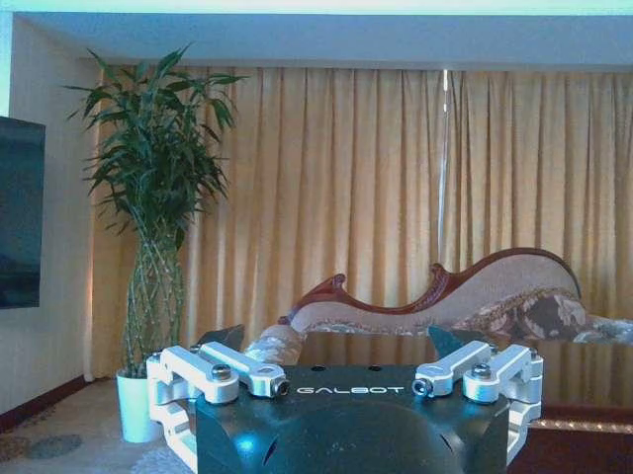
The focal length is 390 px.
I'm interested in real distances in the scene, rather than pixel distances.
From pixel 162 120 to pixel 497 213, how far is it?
2.291 metres

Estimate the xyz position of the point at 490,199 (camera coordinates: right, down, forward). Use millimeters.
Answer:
(1235, -300, 2786)

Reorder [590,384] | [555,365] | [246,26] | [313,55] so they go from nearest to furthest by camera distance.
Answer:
1. [590,384]
2. [555,365]
3. [246,26]
4. [313,55]

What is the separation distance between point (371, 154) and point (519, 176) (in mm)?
1079

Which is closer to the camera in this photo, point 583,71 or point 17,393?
point 17,393

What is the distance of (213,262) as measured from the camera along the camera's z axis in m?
2.801

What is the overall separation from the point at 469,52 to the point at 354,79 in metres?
0.787

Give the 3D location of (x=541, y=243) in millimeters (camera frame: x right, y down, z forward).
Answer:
(1585, 13, 2745)

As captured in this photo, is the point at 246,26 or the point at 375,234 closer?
the point at 246,26

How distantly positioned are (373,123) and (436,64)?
58.4 centimetres

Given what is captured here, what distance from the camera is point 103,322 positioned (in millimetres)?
2816

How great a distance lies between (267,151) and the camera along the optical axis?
9.241 feet

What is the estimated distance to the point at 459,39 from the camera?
2257 millimetres

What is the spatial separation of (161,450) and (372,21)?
246.2 centimetres

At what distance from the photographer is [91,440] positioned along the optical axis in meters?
2.023

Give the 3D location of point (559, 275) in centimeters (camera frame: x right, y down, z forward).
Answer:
(134.4, 18.7, 215.3)

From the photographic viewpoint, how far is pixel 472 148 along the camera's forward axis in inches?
109.66

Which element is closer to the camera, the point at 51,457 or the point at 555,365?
the point at 555,365

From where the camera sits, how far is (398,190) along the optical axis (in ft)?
9.106

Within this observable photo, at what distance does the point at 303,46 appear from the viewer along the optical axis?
94.46 inches

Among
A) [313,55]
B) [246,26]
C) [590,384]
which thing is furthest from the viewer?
[313,55]

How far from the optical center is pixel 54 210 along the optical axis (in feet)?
7.988

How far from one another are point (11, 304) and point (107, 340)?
1012mm
